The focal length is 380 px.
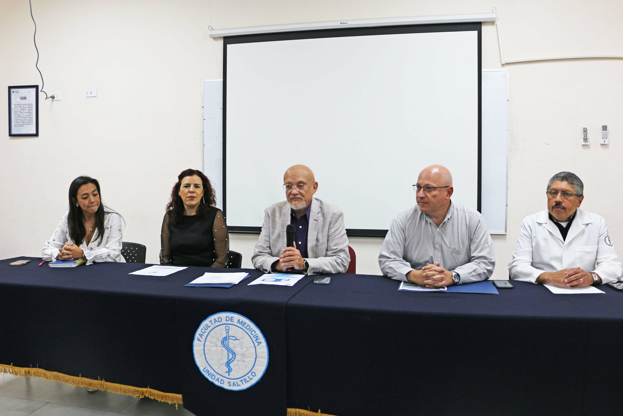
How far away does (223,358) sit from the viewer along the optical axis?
1586 mm

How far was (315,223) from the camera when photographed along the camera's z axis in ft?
7.81

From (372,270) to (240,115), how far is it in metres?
1.92

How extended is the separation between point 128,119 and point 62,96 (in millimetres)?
813

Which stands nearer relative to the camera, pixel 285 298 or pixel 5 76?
pixel 285 298

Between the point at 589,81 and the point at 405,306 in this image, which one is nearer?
the point at 405,306

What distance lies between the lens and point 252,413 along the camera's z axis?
1.57 metres

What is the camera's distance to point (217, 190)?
373 centimetres

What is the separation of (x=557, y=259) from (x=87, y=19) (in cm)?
469

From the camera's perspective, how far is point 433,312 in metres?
1.45

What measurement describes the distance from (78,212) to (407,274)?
7.37 ft

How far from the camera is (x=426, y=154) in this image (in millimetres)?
3338

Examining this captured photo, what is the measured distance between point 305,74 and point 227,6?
3.35ft

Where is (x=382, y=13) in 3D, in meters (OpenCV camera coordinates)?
(0.62, -1.71, 3.36)

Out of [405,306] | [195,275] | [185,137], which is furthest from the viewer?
[185,137]

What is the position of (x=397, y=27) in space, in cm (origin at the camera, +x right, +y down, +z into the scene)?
(75, -157, 334)

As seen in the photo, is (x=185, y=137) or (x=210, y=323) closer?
(x=210, y=323)

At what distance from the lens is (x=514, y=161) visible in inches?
127

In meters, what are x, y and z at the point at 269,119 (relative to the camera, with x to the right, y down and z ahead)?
(-0.39, -0.83, 3.61)

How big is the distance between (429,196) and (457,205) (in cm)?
31

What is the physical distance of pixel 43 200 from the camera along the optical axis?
13.6 feet

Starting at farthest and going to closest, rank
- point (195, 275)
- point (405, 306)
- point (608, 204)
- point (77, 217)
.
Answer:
point (608, 204) → point (77, 217) → point (195, 275) → point (405, 306)

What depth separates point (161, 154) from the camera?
385 centimetres
